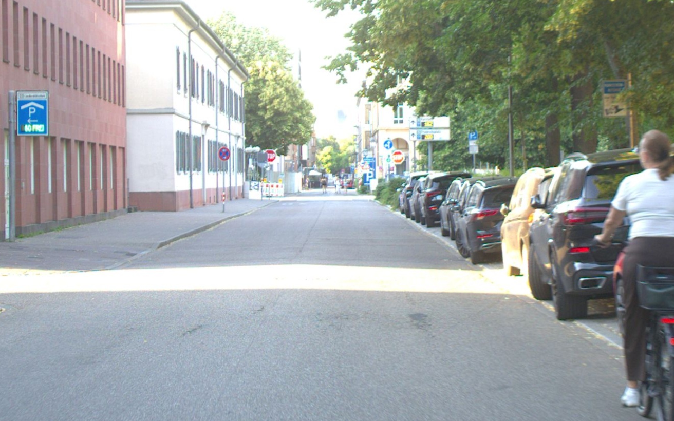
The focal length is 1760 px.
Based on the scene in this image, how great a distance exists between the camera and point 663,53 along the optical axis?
31319 mm

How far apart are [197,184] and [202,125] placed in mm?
4065

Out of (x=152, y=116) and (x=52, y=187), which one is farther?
(x=152, y=116)

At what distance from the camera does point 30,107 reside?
126 feet

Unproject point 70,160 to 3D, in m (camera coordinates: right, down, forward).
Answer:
(-7.24, -1.34, 47.57)

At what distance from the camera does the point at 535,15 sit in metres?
34.6

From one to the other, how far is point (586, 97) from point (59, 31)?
47.5ft

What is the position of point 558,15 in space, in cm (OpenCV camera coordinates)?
(443, -389, 3532)

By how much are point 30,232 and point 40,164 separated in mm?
3370

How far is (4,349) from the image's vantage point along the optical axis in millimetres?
16191

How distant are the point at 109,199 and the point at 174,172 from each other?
46.9 feet

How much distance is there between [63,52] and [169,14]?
2448 centimetres

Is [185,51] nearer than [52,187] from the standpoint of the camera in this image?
No

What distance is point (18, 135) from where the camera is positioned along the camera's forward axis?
40.6 m

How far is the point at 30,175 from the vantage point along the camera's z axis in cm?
3890

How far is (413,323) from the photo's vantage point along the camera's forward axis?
60.3ft

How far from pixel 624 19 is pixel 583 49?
12.2 feet

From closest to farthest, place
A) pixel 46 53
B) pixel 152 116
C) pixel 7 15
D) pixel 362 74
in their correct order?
pixel 7 15 → pixel 46 53 → pixel 362 74 → pixel 152 116

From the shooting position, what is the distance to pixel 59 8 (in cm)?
4554

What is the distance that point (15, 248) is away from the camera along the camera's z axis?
3563 cm

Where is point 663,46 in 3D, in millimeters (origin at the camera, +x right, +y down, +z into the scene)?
(5814, -2900, 31524)

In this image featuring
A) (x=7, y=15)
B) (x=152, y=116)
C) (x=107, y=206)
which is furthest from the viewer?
(x=152, y=116)

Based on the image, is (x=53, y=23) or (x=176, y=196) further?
(x=176, y=196)
